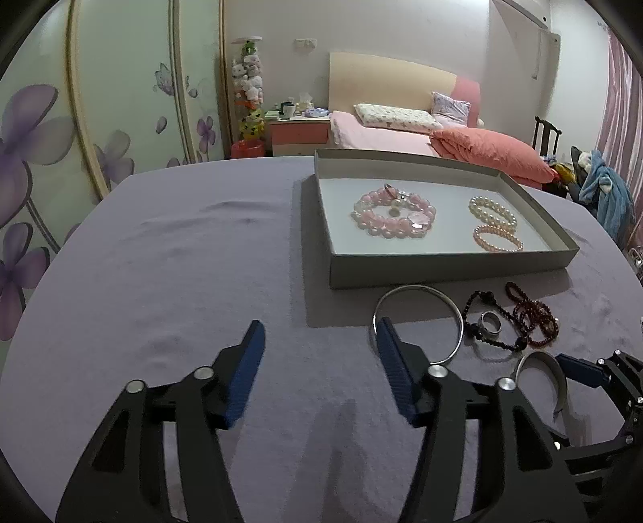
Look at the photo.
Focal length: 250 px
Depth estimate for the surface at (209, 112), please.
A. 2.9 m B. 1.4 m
B. 1.4 m
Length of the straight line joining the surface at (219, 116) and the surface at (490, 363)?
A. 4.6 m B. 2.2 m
B. 2.2 m
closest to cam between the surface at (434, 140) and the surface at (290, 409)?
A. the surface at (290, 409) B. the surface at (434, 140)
A. the surface at (290, 409)
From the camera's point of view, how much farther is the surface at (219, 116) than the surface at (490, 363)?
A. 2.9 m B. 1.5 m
B. 1.5 m
